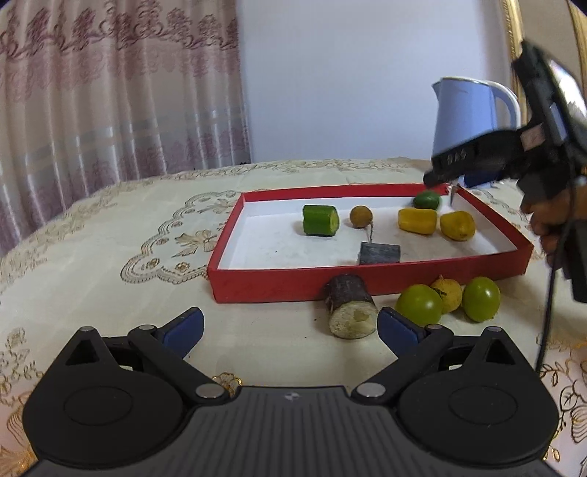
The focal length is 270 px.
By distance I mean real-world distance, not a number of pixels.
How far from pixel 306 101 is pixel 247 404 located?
1.320 m

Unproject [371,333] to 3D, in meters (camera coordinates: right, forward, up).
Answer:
(0.055, 0.176, -0.061)

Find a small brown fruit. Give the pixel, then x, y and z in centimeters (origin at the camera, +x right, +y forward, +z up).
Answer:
(361, 216), at (8.0, 30.9, 3.2)

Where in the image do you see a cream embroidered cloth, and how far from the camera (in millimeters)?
[110,235], 361 millimeters

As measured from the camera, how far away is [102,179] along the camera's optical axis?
2.535ft

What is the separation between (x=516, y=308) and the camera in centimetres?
17.4

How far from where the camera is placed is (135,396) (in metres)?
0.052

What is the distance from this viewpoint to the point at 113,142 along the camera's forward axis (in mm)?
754

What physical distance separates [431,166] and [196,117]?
992 millimetres

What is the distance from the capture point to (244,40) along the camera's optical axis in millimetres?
1096

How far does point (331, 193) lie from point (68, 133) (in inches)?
34.81

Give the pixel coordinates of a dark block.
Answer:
(379,253)

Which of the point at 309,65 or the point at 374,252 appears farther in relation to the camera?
the point at 309,65

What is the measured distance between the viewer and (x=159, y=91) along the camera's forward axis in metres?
0.849

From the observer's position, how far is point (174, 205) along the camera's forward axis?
45.6 cm

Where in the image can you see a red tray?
(370, 283)

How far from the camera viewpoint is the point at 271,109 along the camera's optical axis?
4.090ft

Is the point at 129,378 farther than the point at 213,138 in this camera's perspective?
No

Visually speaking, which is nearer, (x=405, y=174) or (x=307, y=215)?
(x=307, y=215)

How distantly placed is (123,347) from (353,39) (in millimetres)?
1316

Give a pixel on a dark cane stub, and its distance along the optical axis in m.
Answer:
[352, 307], 0.167 m

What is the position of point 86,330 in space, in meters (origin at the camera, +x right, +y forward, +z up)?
(-0.075, 0.076, -0.032)

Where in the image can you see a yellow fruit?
(448,294)
